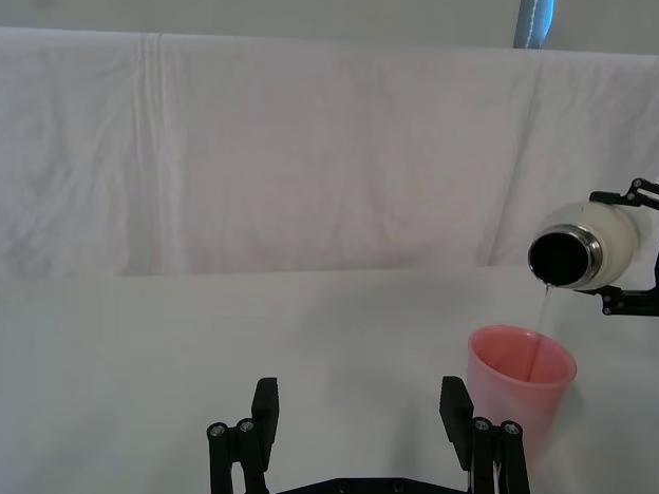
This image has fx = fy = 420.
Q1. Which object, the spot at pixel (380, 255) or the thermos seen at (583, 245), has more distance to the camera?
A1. The spot at pixel (380, 255)

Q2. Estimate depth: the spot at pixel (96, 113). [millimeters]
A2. 515 millimeters

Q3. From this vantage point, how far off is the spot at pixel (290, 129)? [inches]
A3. 21.6 inches

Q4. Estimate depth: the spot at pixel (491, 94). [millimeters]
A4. 555 millimeters

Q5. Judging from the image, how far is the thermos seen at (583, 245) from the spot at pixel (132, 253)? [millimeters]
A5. 559 millimeters

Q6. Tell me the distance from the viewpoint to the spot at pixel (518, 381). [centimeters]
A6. 26.2 centimeters

